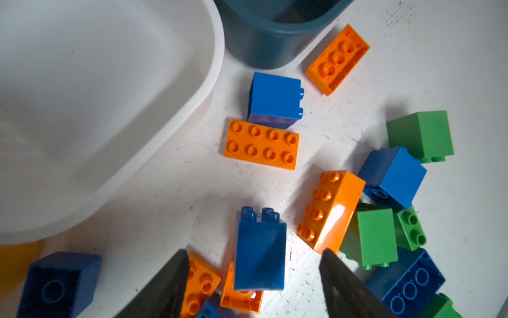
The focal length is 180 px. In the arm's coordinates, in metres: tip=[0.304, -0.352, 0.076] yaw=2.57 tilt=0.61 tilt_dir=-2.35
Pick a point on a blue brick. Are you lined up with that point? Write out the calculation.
Blue brick: pixel (259, 248)
Spot straight below the gripper: (247, 246)
Offset right in the picture ≈ 0.008 m
Offset up in the picture ≈ -0.001 m
Picture right, in the arm's axes = (cos(yaw), sin(yaw)) = (cos(2.57), sin(2.57)) = (-0.841, 0.541)
Picture up, in the arm's axes = (-sin(yaw), cos(yaw)) = (-0.541, -0.841)
Move = offset right · picture right + offset up · picture up = 0.008 · (-0.841, 0.541) + (-0.001) · (-0.541, -0.841) = (-0.006, 0.005) m
Target = tip + move = (0.304, -0.352) + (-0.006, 0.005) = (0.298, -0.347) m
Distance to move = √((-0.006)² + 0.005²) = 0.008 m
Lined up (within 0.02 m)? 0.008 < 0.02, so yes
